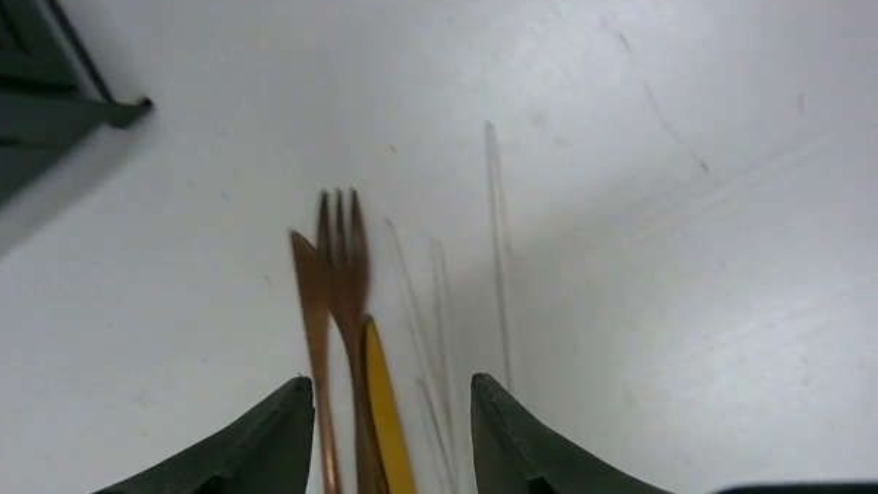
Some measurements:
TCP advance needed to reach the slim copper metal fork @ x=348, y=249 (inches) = 4
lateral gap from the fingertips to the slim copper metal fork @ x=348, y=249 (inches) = 1 to the left
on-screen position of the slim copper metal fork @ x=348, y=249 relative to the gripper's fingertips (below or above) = above
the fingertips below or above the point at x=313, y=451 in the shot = above
